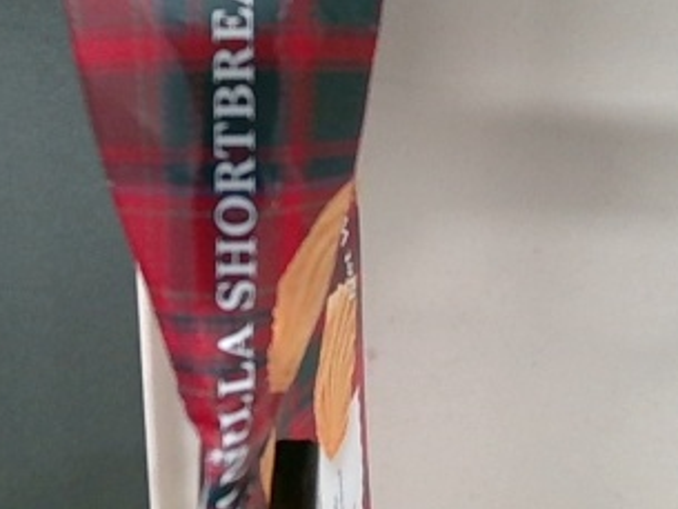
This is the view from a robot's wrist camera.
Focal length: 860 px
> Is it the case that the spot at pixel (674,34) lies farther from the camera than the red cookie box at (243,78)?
Yes
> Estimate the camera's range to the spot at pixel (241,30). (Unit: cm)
8.4 cm
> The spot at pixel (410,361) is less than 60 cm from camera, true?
Yes
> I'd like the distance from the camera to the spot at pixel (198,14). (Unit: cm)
8.3 cm
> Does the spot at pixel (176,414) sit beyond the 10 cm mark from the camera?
Yes
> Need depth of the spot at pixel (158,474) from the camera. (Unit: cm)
27.5 cm
